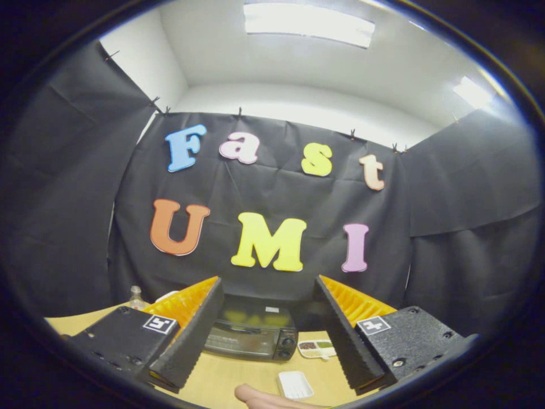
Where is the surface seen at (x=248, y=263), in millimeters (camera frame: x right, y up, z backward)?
(-115, -321, -826)

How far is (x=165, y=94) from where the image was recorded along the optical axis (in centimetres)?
124.7

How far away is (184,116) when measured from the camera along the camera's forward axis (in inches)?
40.91

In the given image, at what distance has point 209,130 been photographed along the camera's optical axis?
104.9cm

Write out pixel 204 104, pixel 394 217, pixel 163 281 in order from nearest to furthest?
pixel 163 281, pixel 394 217, pixel 204 104

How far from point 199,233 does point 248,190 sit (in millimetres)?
363

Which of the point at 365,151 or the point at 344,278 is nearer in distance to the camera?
the point at 344,278

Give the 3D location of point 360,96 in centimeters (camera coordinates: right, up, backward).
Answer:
(109.0, 154.5, -168.3)

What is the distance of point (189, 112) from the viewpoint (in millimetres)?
1054

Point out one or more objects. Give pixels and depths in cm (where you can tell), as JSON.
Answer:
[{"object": "wooden table", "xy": [238, 378]}, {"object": "clear bottle", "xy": [135, 296]}, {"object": "small white dish", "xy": [316, 349]}, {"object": "black toaster oven", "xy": [251, 336], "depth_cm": 36.2}, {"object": "empty white rectangular tray", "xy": [296, 384]}]

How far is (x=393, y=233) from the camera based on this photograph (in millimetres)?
917

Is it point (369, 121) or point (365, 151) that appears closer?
point (365, 151)

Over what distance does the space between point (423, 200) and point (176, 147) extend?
160.7 centimetres

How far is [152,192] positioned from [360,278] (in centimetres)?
124.3

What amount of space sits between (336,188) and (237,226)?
0.605 meters

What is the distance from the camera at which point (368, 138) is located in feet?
4.215

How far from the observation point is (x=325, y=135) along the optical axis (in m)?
1.151

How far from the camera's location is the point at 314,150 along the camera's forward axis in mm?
1090
